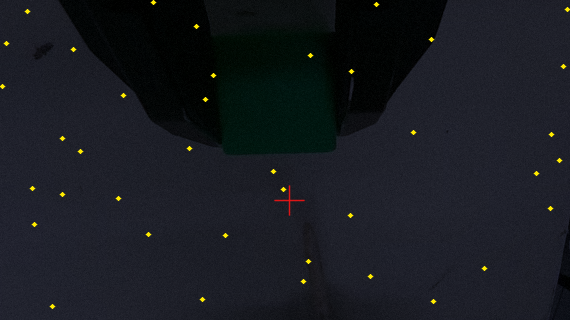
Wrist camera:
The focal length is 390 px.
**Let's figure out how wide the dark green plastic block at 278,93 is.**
about 2.6 cm

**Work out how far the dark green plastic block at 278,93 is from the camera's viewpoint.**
about 8.5 cm

